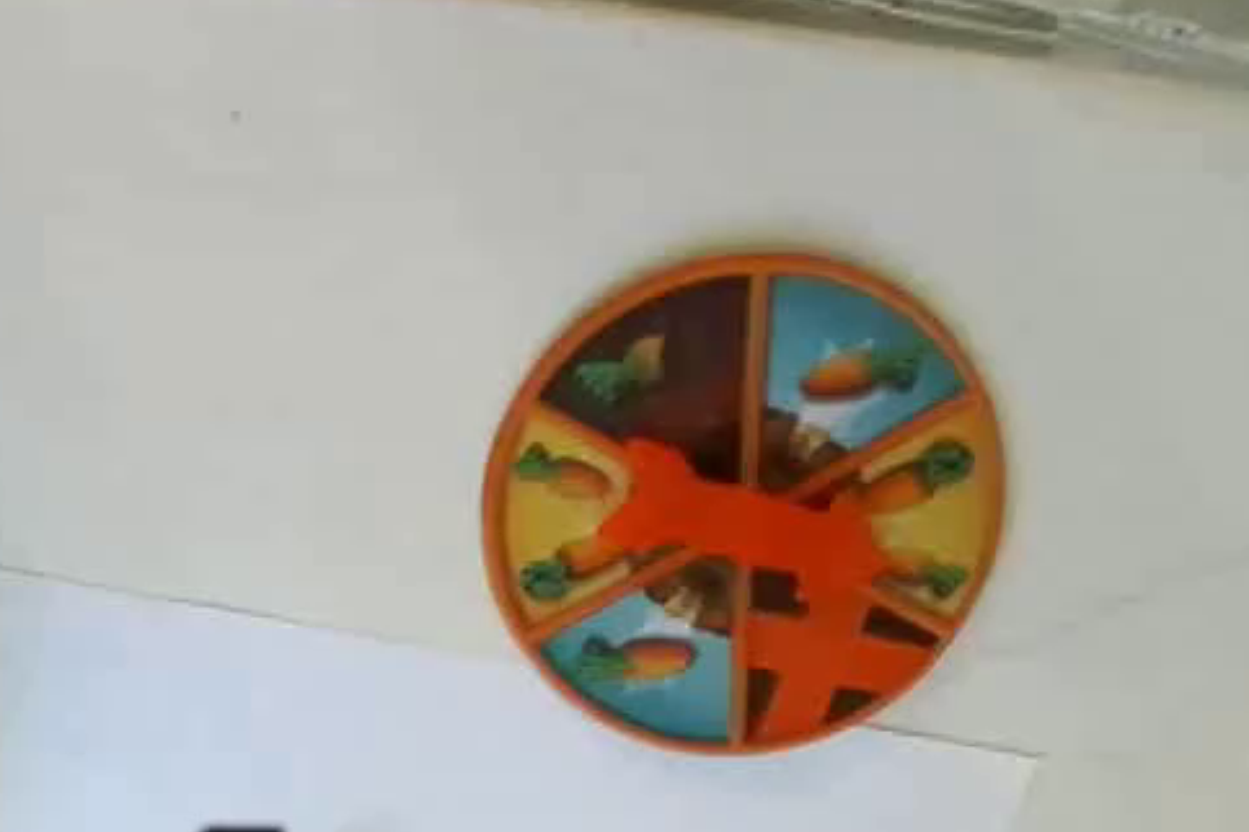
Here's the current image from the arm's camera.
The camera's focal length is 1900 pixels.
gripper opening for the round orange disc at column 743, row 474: 0.095 m
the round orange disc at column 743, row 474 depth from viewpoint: 0.343 m
